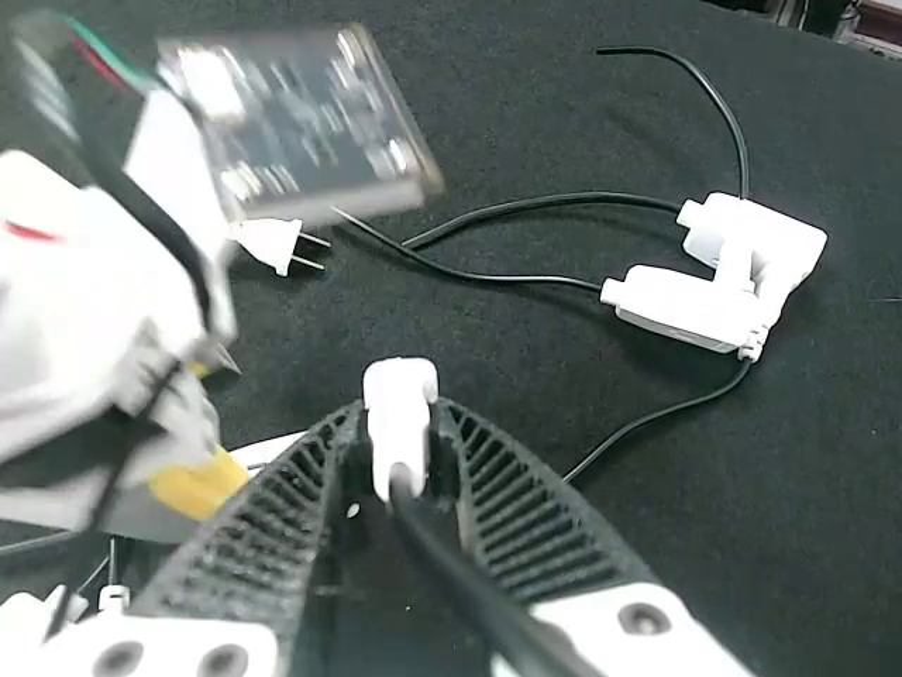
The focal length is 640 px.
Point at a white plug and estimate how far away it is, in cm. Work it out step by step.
Location: (398, 402)
Edge pixels: (368, 431), (429, 426)
Apparent size = √((429 - 368)² + (431 - 426)²) = 61 px
True size ≈ 1.2 cm
Depth = focal length · true size / apparent size = 640 · 1.2 / 61 = 12.6 cm
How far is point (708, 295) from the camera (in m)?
0.24
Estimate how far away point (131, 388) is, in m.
0.12
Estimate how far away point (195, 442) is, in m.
0.14
